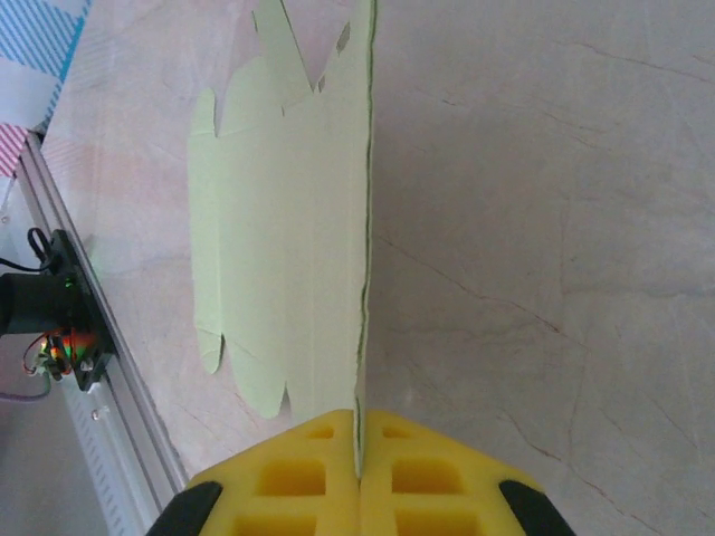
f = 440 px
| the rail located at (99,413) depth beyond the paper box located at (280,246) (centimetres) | 14.4 |
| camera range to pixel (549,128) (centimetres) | 19.9 |
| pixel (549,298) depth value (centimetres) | 19.4 |
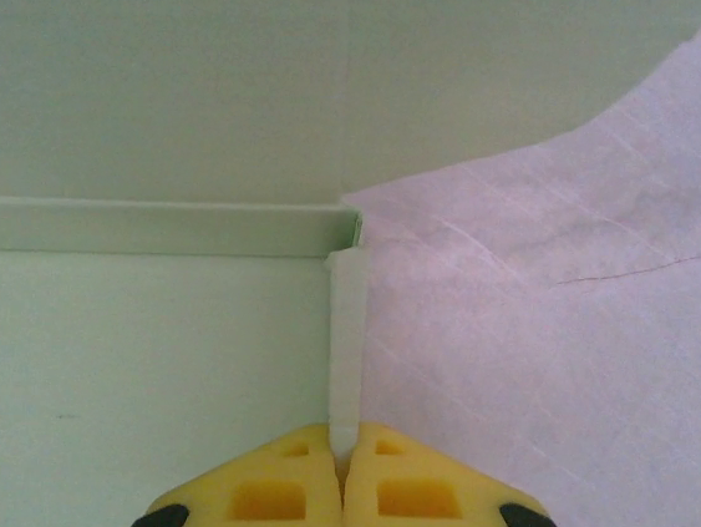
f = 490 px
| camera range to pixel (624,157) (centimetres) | 12.5 |
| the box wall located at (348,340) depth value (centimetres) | 9.7 |
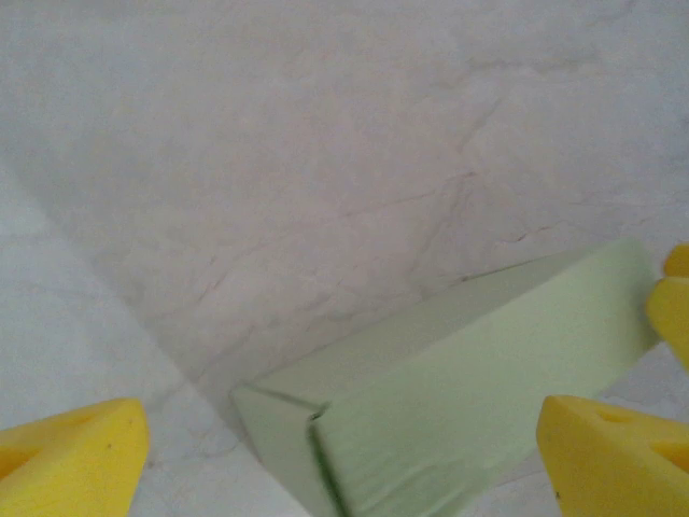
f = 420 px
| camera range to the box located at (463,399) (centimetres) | 11.7 |
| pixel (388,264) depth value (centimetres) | 23.4 |
